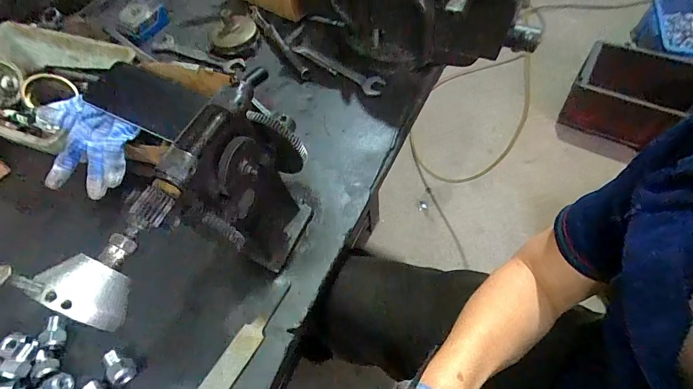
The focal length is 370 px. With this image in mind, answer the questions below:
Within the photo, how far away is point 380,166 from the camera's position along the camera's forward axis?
46.4cm

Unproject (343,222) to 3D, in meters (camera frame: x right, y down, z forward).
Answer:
(-0.004, 0.032, 0.423)

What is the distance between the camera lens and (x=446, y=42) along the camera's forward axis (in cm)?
50.9

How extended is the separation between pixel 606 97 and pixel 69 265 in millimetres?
1353

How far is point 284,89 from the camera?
1.772 ft

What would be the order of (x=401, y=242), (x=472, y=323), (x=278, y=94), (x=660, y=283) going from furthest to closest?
(x=401, y=242)
(x=278, y=94)
(x=472, y=323)
(x=660, y=283)

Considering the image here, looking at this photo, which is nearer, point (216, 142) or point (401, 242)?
point (216, 142)

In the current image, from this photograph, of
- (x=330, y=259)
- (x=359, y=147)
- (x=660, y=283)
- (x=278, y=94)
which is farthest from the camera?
(x=278, y=94)

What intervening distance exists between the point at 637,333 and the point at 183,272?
0.37m

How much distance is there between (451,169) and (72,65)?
0.97 metres

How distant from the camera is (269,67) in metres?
0.55

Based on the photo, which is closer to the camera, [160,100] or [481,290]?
[481,290]

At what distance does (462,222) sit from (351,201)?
70.6 cm

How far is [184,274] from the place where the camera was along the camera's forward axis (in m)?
0.38

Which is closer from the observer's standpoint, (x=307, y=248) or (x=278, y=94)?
(x=307, y=248)

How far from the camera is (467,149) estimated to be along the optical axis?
1.18 meters

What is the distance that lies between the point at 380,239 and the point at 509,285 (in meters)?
0.67

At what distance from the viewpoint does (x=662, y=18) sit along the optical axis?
1306mm

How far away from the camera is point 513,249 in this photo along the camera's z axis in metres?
1.00

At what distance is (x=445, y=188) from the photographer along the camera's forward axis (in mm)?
1097

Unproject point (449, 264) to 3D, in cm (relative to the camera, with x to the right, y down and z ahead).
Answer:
(27.9, 19.0, 99.9)

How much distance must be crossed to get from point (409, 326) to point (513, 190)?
0.82 meters

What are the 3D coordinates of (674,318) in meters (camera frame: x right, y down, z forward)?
(0.165, 0.063, 0.186)
